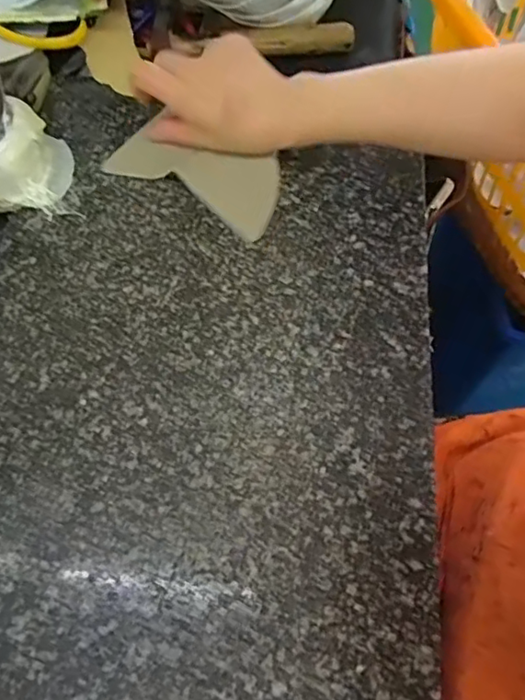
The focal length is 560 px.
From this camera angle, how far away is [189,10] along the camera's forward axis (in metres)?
0.570

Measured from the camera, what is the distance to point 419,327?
0.419m

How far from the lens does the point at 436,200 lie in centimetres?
55.0

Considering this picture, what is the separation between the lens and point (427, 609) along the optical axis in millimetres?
343

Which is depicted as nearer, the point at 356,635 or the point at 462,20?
the point at 356,635

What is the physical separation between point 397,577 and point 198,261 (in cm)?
27.0

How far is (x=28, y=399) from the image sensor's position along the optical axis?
1.332 feet

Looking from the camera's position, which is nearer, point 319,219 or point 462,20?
point 319,219

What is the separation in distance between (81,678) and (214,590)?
93 mm

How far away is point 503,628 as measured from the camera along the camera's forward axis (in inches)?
15.33

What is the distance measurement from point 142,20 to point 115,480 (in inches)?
17.64

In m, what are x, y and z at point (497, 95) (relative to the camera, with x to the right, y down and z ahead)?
(0.149, -0.161, 0.361)

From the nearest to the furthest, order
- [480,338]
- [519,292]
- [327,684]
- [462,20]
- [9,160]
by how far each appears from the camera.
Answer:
[327,684] → [9,160] → [462,20] → [519,292] → [480,338]

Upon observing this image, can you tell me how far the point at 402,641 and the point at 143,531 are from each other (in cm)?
17.3

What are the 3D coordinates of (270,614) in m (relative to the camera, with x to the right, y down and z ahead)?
(0.005, 0.163, 0.345)

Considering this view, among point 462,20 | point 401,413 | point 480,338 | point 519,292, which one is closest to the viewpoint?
point 401,413

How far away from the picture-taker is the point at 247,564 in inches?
14.05

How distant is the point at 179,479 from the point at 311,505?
0.090m

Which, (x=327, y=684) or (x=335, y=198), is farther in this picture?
(x=335, y=198)

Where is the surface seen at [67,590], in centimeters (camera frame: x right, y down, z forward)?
(-12.4, 15.2, 35.4)

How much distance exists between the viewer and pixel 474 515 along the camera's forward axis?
45.9cm

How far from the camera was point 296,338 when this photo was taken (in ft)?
1.378

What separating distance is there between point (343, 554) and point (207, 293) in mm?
212
